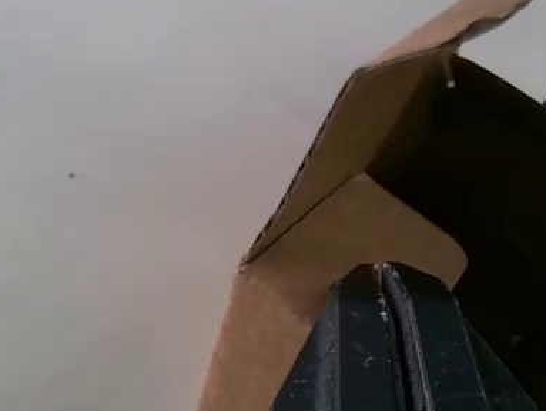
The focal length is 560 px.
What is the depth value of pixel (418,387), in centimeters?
6.0 centimeters

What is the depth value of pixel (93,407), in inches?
5.4 inches

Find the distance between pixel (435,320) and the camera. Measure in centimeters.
6.8 centimeters

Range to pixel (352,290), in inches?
3.2 inches

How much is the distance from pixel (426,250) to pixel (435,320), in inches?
2.2 inches

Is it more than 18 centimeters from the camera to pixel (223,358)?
no

